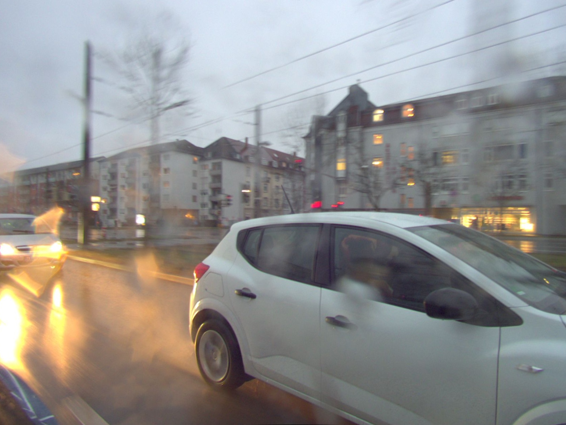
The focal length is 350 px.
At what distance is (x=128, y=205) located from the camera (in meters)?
78.2

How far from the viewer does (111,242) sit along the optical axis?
77.5 ft

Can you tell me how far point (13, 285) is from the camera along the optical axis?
10.3 metres

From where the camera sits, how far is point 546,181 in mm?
35904

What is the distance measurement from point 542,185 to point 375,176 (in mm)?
17204

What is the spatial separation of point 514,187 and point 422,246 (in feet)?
137

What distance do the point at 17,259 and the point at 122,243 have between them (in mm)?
12534

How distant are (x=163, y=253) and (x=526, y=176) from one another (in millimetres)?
38536

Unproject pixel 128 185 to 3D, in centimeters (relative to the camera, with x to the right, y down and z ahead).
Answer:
(-3371, -583, 7912)

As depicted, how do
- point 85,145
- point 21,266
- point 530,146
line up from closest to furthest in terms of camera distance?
point 21,266, point 85,145, point 530,146

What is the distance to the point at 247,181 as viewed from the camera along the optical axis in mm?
79231

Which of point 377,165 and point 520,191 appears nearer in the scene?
point 520,191

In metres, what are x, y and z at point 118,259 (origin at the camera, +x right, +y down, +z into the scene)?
(-5.38, 1.50, 11.83)

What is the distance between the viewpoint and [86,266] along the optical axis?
11459 millimetres

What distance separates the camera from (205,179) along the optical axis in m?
76.0

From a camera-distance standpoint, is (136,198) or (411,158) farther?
(136,198)

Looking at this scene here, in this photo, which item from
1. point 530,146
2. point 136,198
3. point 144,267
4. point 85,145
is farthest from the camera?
point 136,198

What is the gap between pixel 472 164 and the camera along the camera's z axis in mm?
39837

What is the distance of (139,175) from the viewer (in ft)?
254

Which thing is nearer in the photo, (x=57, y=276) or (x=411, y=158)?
(x=57, y=276)

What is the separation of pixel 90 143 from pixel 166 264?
7876mm

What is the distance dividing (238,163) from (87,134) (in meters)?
62.4

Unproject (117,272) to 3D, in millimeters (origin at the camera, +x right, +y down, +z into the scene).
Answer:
(-4623, 1625, 10155)
